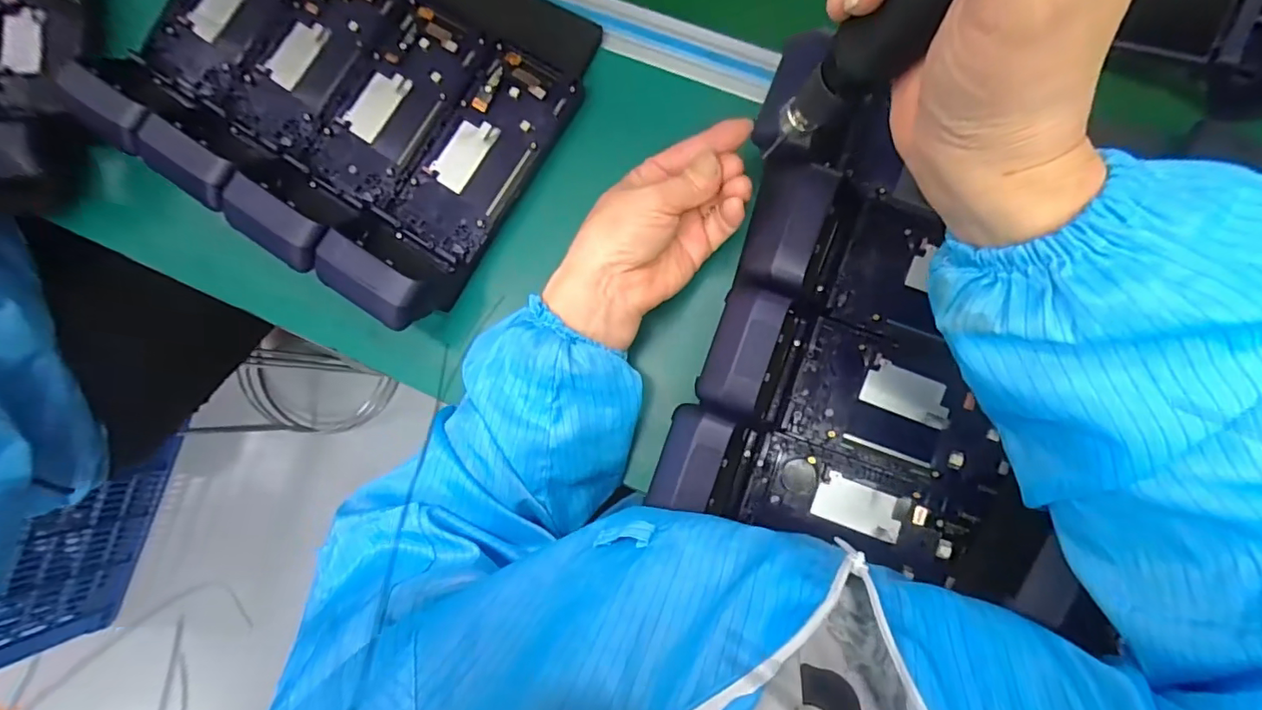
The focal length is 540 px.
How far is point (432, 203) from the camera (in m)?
0.358
